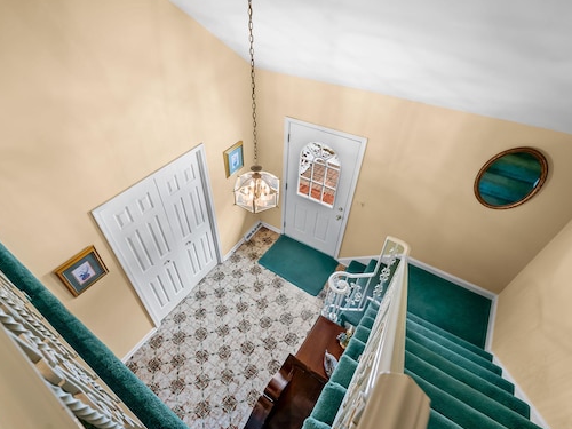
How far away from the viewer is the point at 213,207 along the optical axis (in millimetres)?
3697

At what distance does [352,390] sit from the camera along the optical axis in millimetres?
1245

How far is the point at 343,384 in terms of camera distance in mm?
1787

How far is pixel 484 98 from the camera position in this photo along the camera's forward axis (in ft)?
7.69

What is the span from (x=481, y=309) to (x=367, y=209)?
1.66 metres

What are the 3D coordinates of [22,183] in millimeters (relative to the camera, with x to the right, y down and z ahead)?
(-1788, -209, 1804)

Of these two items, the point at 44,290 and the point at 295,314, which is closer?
the point at 44,290

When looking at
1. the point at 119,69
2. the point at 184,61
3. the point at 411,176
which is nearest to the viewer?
the point at 119,69

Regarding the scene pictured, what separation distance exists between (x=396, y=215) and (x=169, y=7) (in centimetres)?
312

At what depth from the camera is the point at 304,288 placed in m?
4.13

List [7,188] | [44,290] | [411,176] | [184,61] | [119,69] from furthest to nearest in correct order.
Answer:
[411,176] → [184,61] → [119,69] → [7,188] → [44,290]

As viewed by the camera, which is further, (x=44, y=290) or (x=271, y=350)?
(x=271, y=350)

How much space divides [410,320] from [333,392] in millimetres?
1427

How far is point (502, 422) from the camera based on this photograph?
1.93 metres

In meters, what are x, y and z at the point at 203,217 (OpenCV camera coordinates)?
(-1.09, 0.04, 3.67)

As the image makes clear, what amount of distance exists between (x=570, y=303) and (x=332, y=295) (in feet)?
5.74

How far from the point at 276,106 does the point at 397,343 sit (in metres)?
3.29

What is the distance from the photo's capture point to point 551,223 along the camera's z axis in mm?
2808

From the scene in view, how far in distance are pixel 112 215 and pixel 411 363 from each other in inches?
102

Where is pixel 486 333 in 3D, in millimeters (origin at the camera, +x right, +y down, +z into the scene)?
(2130, 1277, 3360)

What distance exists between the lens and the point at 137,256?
9.39 ft

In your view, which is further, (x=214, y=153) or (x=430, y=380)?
(x=214, y=153)

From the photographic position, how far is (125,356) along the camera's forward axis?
10.4ft
